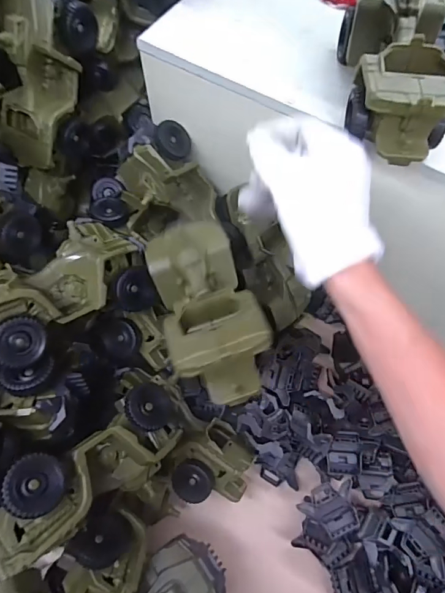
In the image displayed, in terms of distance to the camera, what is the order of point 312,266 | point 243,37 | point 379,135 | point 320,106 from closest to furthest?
point 312,266 → point 379,135 → point 320,106 → point 243,37

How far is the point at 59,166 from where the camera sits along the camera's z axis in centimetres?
52.3

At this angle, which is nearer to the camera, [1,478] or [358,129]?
[1,478]

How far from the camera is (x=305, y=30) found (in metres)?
0.452

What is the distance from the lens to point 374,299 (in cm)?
25.9

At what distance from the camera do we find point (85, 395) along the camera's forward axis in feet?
1.297

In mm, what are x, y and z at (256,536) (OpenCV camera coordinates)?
(41, 289, 475)

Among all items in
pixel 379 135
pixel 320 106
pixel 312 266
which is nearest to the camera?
pixel 312 266

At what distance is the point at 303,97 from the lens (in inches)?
15.96

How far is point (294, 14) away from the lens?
0.464 meters

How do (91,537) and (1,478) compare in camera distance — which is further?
(91,537)

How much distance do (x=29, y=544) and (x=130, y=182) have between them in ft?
1.240

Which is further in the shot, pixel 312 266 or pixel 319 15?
pixel 319 15

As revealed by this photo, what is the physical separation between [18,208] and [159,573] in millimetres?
374

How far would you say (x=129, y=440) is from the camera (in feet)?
1.168

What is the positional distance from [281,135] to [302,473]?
40.4 cm

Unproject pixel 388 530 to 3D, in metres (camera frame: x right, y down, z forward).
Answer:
(0.186, 0.262, 0.438)

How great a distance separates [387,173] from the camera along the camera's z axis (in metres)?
0.432

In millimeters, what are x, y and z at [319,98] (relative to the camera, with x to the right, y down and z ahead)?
(95, -193, 403)

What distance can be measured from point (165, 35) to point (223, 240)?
23.3 cm

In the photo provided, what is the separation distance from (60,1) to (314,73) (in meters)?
0.265

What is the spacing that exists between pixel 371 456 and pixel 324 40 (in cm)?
47.6

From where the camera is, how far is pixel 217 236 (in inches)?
15.60
